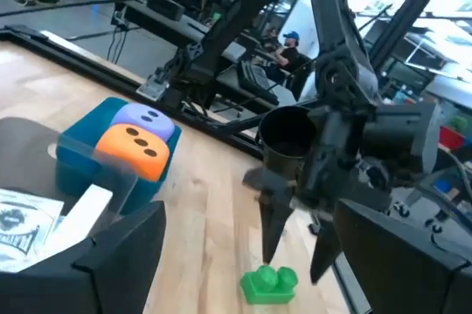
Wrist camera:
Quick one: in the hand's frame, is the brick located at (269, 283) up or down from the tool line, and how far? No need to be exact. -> down: 19 cm
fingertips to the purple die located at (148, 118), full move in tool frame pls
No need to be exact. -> left: 12 cm, down: 3 cm, forward: 31 cm
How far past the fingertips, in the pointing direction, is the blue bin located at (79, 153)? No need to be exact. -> 18 cm
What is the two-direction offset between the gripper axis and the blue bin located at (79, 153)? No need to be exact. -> left: 16 cm, down: 4 cm
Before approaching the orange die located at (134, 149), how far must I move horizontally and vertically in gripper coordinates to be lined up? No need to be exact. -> left: 11 cm, down: 4 cm
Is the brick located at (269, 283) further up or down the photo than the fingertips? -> down
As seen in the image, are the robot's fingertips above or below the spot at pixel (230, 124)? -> below
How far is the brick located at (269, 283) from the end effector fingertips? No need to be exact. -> 25 cm
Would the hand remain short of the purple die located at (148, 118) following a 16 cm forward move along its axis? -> yes
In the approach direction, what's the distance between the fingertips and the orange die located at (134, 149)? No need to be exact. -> 21 cm
